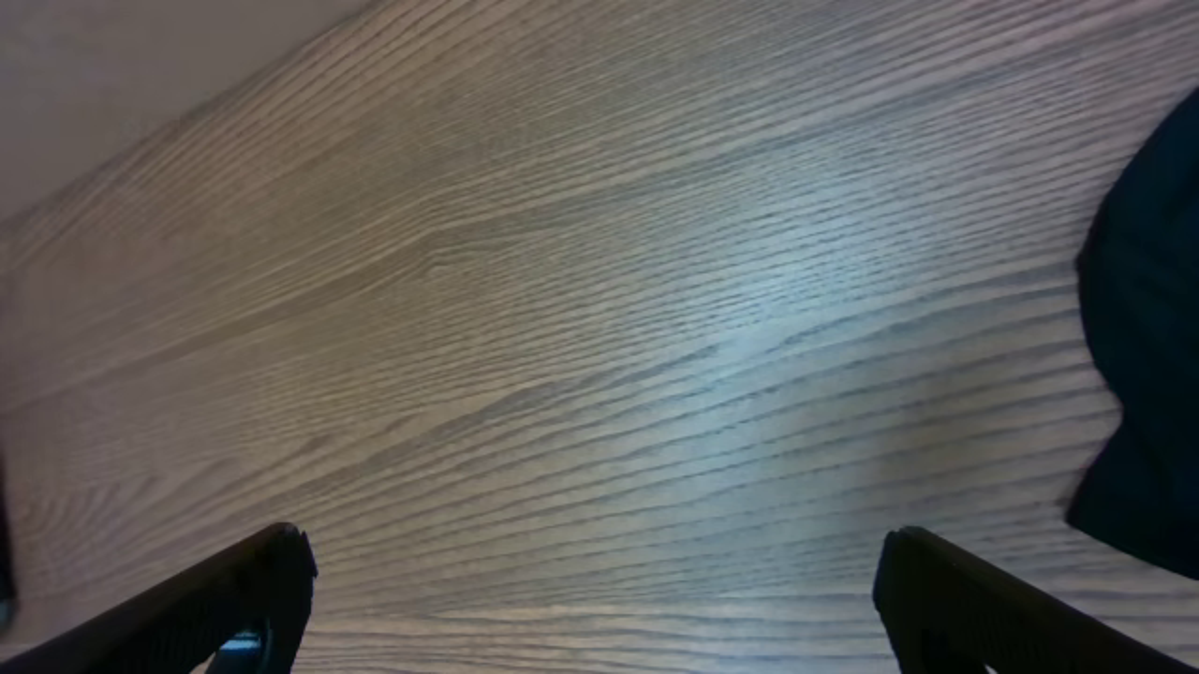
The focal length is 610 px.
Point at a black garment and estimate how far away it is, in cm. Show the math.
Position in the image: (1134, 506)
Endpoints: (1132, 161), (1132, 553)
Size in the image = 553 - 161 = 392 px
Physical size ≈ 14.9 cm
Distance = focal length · physical size / size in the image = 610 · 14.9 / 392 = 23.2 cm
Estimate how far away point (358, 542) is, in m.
0.388
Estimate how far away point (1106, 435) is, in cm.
23.6
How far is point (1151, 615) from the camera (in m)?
0.231
